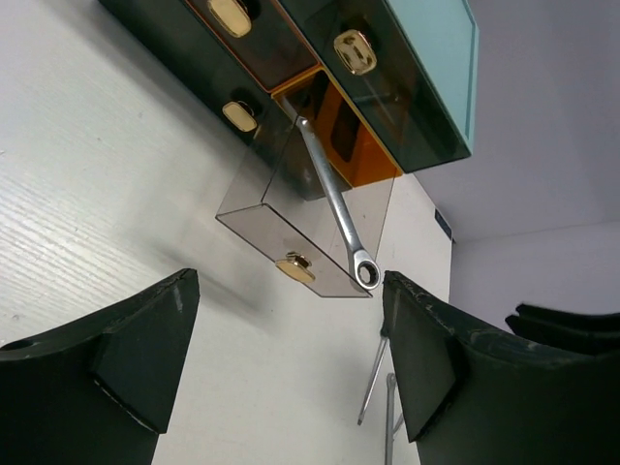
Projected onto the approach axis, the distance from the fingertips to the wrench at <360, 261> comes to 13.6 cm.
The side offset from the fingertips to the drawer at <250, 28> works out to 4.1 cm to the left.
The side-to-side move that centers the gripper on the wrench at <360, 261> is 6.1 cm to the right.
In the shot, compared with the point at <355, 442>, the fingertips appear higher.
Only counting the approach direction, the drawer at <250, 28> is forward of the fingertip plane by 25.8 cm.
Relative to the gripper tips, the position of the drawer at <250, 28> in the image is higher.
